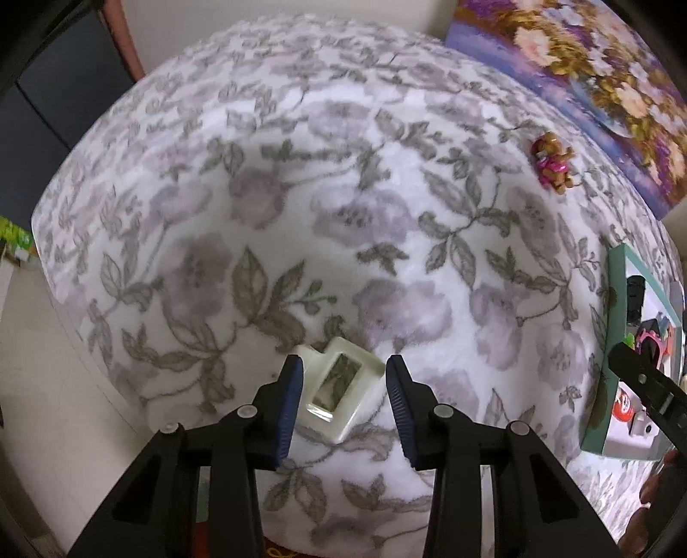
[request] Depth to the spot at pixel (463, 381), please.
[reply] approx. 16 cm
[request] I need to know which of the spot at pixel (152, 240) and the spot at pixel (401, 499) is farther from the camera.
[reply] the spot at pixel (152, 240)
[request] what is distance of the spot at pixel (316, 126) to the camera
[reply] approx. 21 cm
[request] How far off is the spot at pixel (479, 150) from the spot at pixel (316, 126)?
[reply] approx. 16 cm
[request] Measure how far the spot at pixel (152, 240) and the spot at pixel (463, 381) are from each other.
[reply] approx. 27 cm
[request] Camera-to-spot at pixel (479, 150) range?
[reply] approx. 21 cm
